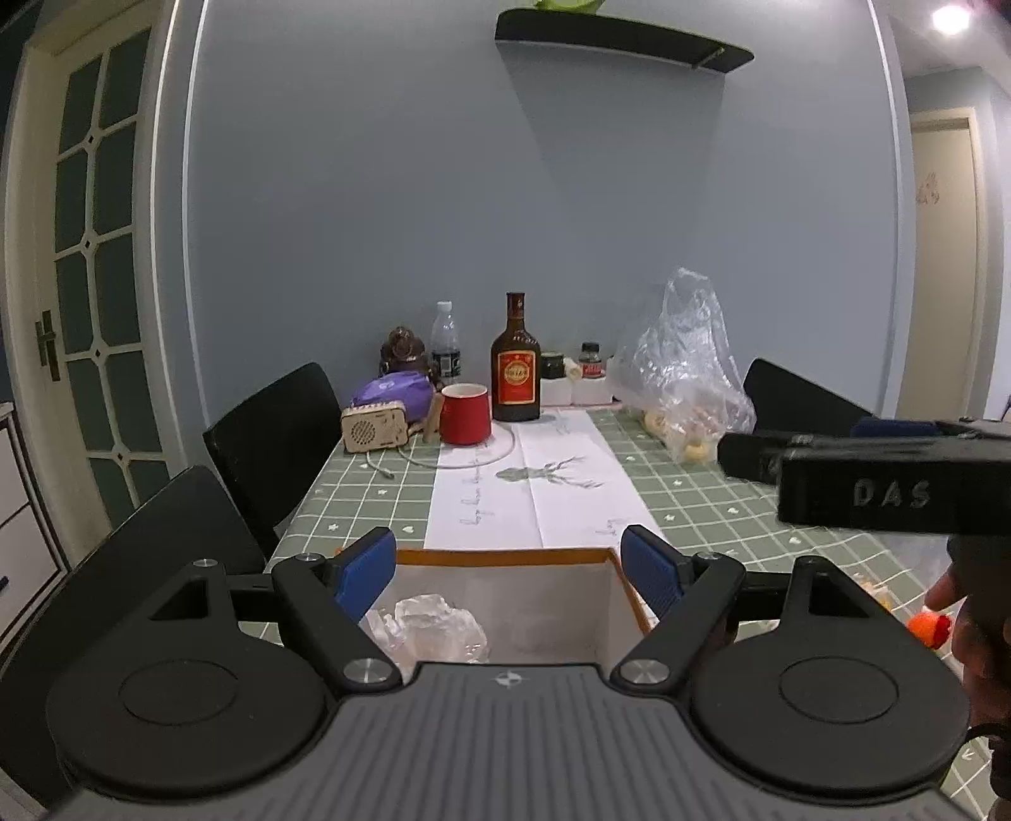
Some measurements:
Of the two upright gridlines in a rule-of-thirds overlay, which one, left or right, is closer to the white plastic bag near (671, 369)? Return JSON.
Answer:
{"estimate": "right"}
Which side of the image is free of the white plastic bag near (671, 369), left or right? Return JSON.
Answer:
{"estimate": "left"}
Which would be more likely to stick out past the edges of a small coaster if placed on it, the mug or the white plastic bag near (671, 369)? Return JSON.
Answer:
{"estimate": "the white plastic bag"}
